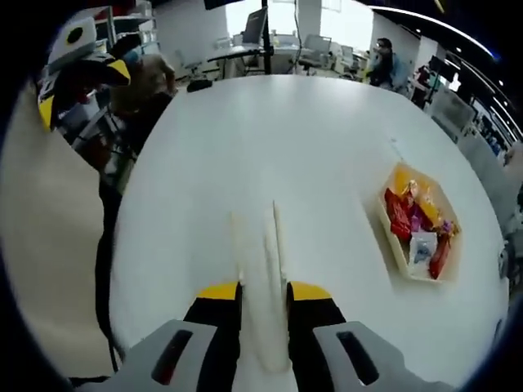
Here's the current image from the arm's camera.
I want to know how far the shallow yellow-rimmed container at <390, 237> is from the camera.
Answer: Roughly 16.8 centimetres
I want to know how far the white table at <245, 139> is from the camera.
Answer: Roughly 30.5 centimetres
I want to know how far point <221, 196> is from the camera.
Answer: Roughly 23.5 centimetres
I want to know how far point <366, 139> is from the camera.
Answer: Roughly 31.3 centimetres
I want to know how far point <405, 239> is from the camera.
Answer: Roughly 15.5 centimetres
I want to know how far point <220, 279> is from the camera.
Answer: Roughly 17.3 centimetres
